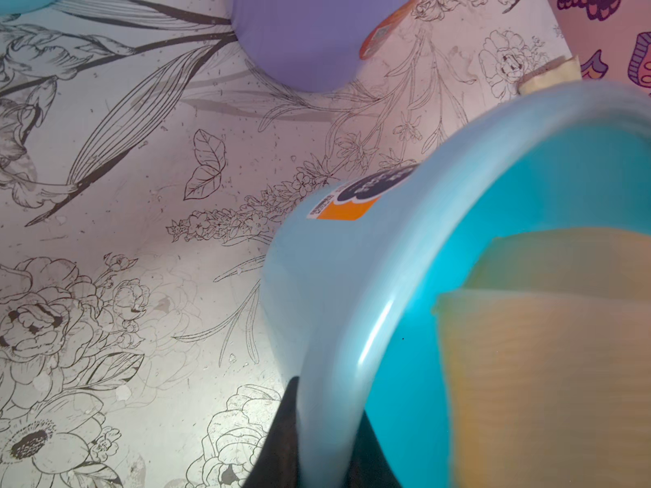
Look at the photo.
Which lies at the greater depth: point 21,465 or point 368,96? point 368,96
Compute the norm of the vector from point 21,465 to point 202,84. approx 0.327 metres
Ranking point 279,431 and point 266,232 by distance from the camera, which comes out farther? Point 266,232.
What is the depth value of point 83,201? Estimated at 0.228 metres.
How far from point 266,232 is point 279,431? Approximately 0.212 metres.
Where along the depth axis is point 202,84, counting from the camera? Close to 0.263 metres.
